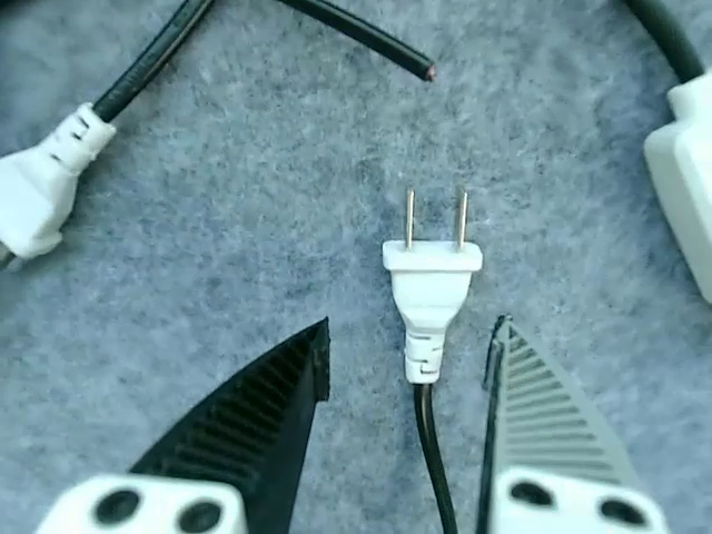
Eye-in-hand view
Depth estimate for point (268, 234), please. 13.7 centimeters
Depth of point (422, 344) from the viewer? 13.4 centimeters
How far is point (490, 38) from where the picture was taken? 12.4 centimeters
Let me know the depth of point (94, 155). 12.6 centimeters
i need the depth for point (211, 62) 12.8 centimeters
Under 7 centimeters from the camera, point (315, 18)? Nope
